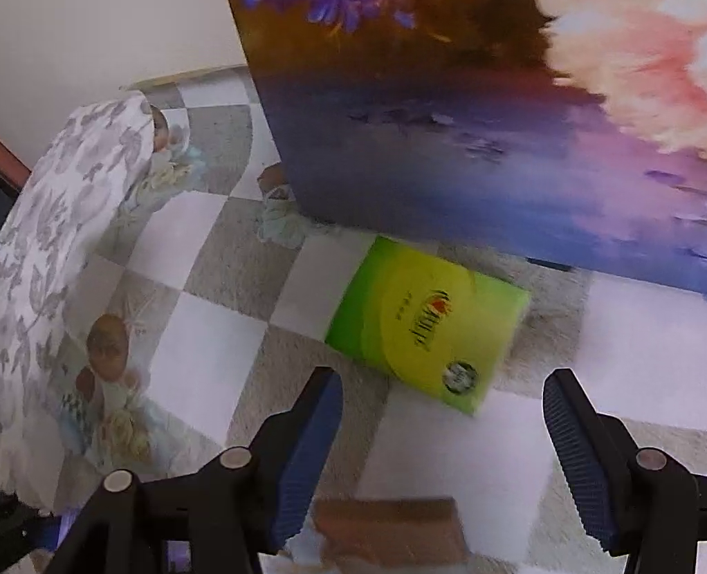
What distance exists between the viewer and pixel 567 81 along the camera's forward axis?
9.9 cm

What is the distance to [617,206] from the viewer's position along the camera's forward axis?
0.121 meters

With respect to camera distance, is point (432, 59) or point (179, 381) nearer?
point (432, 59)

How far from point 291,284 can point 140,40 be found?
28.3cm

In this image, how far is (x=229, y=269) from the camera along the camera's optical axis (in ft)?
0.731

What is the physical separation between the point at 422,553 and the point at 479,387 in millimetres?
71

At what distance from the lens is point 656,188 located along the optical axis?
108 mm

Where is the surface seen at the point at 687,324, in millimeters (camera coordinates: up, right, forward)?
(-17, 128, 128)

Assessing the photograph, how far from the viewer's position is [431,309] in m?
0.146

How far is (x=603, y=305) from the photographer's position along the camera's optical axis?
0.475 feet

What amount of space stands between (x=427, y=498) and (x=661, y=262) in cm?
12.6

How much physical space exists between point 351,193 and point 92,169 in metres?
0.313

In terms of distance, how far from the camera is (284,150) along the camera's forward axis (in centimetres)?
18.1

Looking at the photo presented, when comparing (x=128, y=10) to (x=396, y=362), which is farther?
(x=128, y=10)

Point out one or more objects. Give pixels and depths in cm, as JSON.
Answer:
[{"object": "green tissue pack", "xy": [425, 323], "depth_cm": 14.5}, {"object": "checked tablecloth", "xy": [210, 350], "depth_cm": 20.7}]

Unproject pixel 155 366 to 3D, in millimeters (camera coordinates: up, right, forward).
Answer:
(-44, -113, 218)

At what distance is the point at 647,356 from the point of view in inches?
5.15

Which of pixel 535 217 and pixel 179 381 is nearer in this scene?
pixel 535 217
